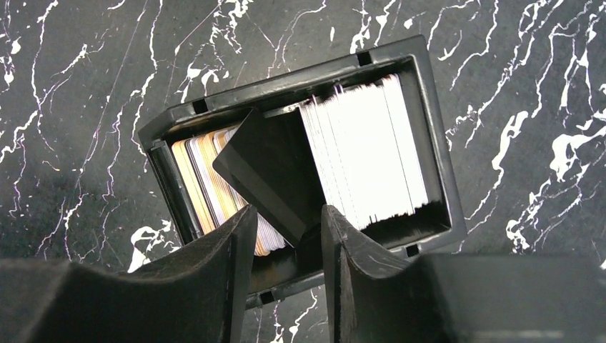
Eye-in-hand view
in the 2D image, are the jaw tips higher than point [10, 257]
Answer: yes
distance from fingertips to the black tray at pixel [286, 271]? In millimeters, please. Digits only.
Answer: 58
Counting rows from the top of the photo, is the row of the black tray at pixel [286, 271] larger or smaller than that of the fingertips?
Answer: larger
